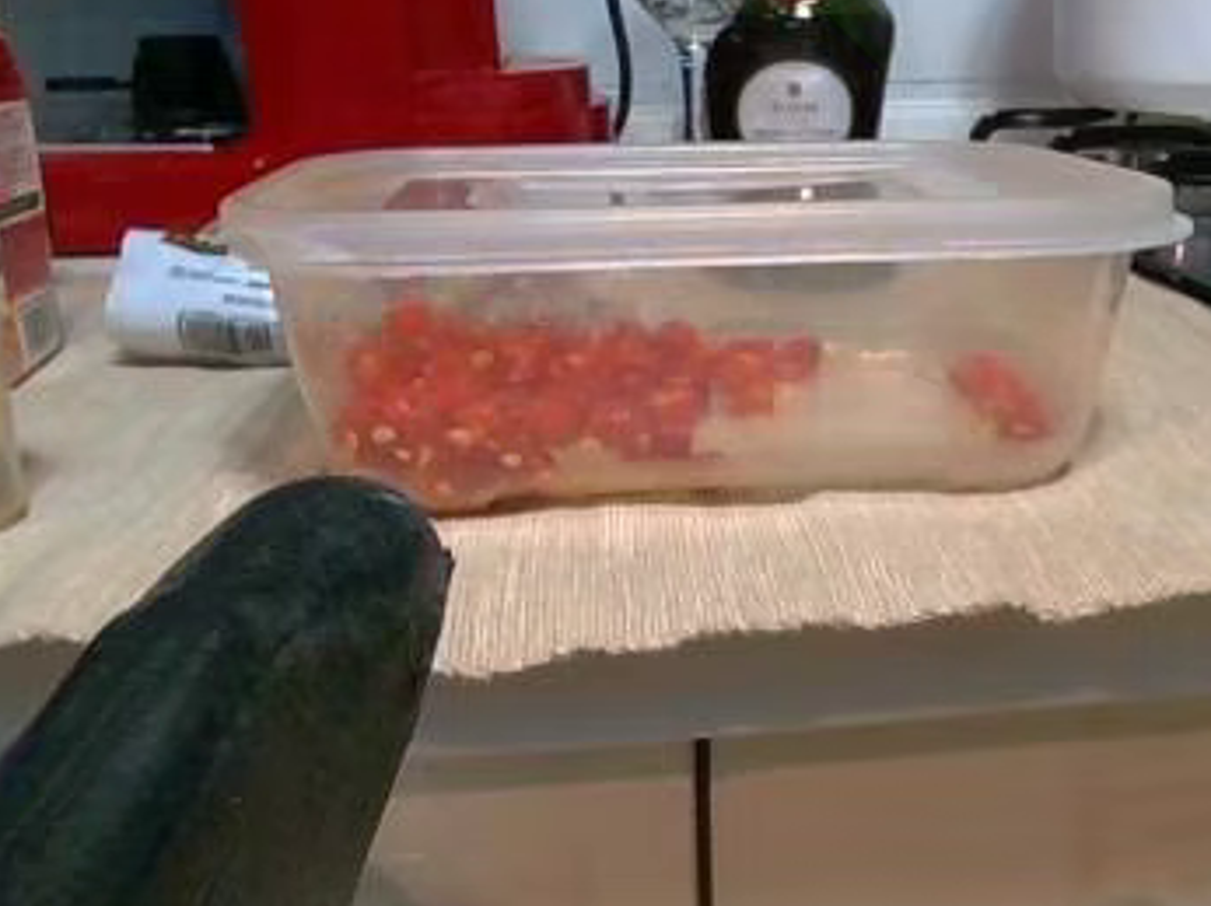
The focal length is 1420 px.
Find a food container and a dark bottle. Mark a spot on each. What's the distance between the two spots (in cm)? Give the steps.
Food container: at (544, 323), depth ≈ 25.9 cm
Dark bottle: at (799, 61), depth ≈ 68.1 cm
Offset in the image plane ≈ 17.1 cm
Depth offset = 68.1 − 25.9 = 42.2 cm
Total distance = √(offset in the image plane² + depth offset²) = √(17.1² + 42.2²) = 45.5 cm
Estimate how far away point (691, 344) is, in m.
0.27
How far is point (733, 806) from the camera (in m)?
0.29
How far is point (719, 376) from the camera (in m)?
0.27
